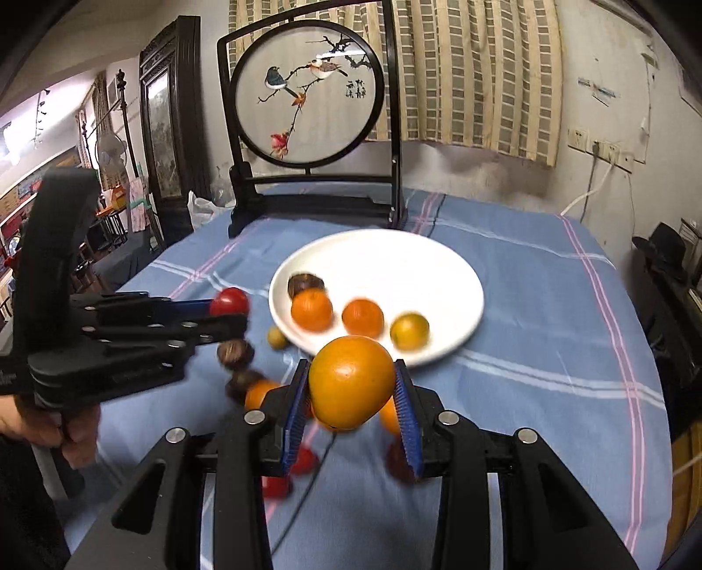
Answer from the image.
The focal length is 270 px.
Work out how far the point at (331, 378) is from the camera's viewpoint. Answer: Its depth is about 0.100 m.
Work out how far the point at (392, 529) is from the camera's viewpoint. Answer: Its depth is about 0.141 m.
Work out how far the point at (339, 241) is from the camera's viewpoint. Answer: Its depth is about 0.409 m.
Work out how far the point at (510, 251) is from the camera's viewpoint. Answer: Its depth is about 0.415 m.
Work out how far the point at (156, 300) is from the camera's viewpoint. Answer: Its depth is about 0.154 m.
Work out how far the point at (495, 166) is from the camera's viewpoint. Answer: Its depth is about 0.874 m.
